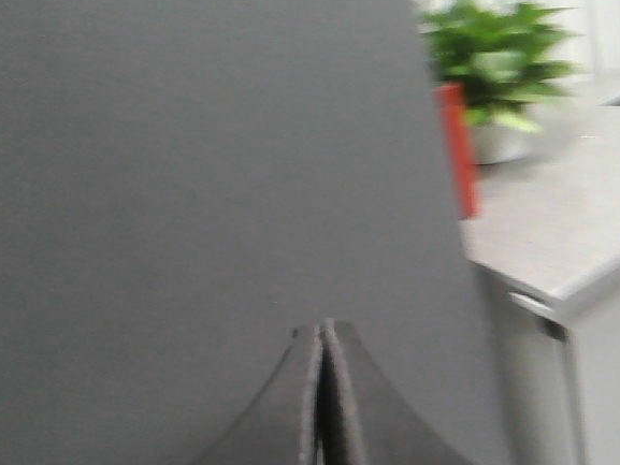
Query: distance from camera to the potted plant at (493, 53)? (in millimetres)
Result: 900 millimetres.
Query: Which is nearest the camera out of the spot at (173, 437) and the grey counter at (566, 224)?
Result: The spot at (173, 437).
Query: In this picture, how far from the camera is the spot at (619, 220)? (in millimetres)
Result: 749 millimetres.
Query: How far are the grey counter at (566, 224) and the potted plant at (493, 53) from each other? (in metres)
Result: 0.330 metres.
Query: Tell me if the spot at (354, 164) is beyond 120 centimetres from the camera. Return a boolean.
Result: False
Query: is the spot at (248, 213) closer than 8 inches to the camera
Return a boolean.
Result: False
